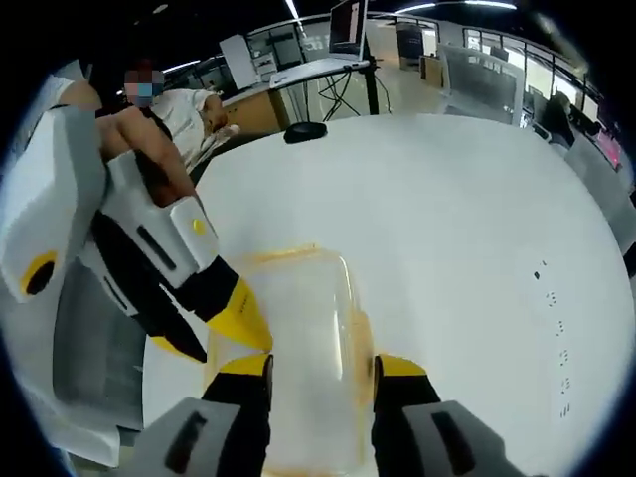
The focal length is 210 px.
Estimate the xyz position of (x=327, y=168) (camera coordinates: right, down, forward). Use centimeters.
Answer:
(1.5, -14.8, 34.3)

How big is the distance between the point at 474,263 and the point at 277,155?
1.347 feet

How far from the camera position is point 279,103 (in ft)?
4.48

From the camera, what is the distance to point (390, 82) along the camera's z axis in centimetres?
179.8

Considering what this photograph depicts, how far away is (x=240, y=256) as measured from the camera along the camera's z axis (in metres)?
0.28

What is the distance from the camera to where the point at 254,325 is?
4.22 inches

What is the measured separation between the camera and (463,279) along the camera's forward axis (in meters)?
0.19

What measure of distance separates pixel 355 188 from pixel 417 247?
13.3 centimetres

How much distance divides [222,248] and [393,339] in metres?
0.26

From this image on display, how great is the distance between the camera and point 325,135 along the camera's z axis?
418 mm

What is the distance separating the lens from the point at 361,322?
0.20 metres

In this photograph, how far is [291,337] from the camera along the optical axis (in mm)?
202

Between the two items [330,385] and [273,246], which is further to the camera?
[273,246]

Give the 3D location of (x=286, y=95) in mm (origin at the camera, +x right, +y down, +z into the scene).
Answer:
(-253, -1232, 1285)

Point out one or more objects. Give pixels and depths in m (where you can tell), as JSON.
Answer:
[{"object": "seated person", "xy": [190, 109]}, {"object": "container", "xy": [298, 318], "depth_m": 0.212}, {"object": "black mouse", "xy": [302, 131], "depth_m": 0.410}, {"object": "laptop", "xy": [344, 34]}]

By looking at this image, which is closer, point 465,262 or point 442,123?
point 465,262

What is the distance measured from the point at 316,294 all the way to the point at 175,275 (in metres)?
0.16
